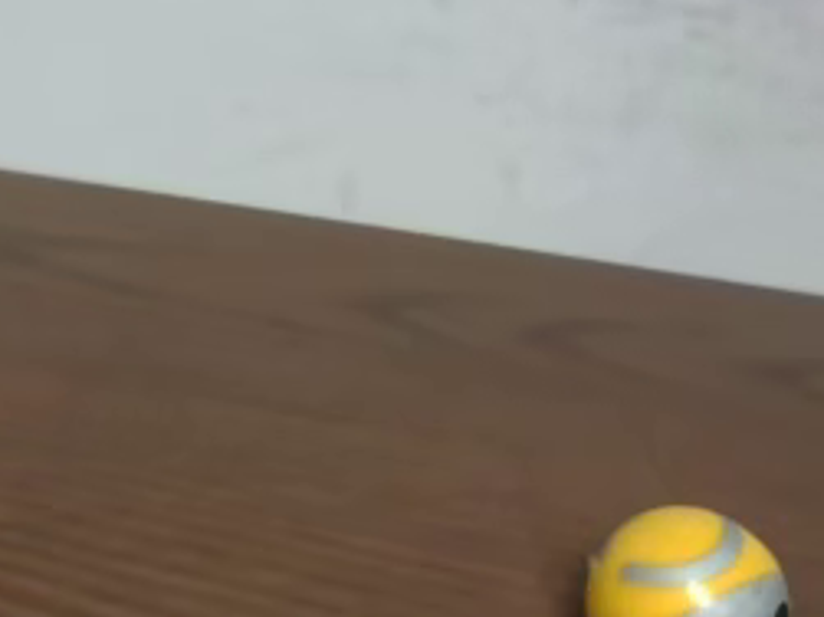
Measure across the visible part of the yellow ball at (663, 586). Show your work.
Real size ~ 5.4 cm
Opposite edges: (588, 611), (769, 552)
Size in pixels = sqrt((769 - 588)**2 + (611 - 552)**2) = 190 px
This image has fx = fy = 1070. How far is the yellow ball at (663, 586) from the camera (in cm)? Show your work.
Depth = focal length * real size / size in pixels = 1070 * 5.4 / 190 = 30.4 cm
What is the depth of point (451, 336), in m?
0.52
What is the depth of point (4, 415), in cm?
42.8
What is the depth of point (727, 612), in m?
0.30
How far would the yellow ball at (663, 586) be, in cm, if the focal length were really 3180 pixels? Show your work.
Depth = focal length * real size / size in pixels = 3180 * 5.4 / 190 = 90.4 cm
